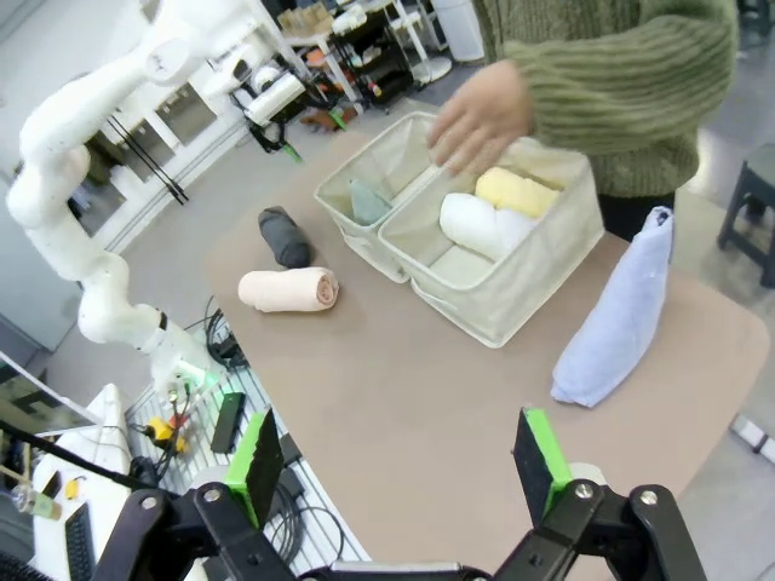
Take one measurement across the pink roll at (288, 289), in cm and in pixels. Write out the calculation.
True span ≈ 7.5 cm
Edge pixels: (288, 270), (288, 310)
Apparent span = 310 - 270 = 40 px
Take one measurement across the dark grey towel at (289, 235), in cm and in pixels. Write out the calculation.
True span ≈ 7.2 cm
Edge pixels: (271, 246), (300, 230)
Apparent span = sqrt((300 - 271)^2 + (246 - 230)^2) = 33 px
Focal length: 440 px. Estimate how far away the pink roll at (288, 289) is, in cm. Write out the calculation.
Depth = focal length * true span / apparent span = 440 * 7.5 / 40 = 82.5 cm
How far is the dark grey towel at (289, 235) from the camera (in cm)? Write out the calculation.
Depth = focal length * true span / apparent span = 440 * 7.2 / 33 = 96.0 cm
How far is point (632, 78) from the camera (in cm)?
35.3
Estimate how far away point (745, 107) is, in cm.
171.2
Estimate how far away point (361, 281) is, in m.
0.827
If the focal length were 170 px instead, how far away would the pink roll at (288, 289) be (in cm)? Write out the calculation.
Depth = focal length * true span / apparent span = 170 * 7.5 / 40 = 31.9 cm
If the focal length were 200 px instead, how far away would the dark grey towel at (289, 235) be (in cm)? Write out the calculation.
Depth = focal length * true span / apparent span = 200 * 7.2 / 33 = 43.6 cm
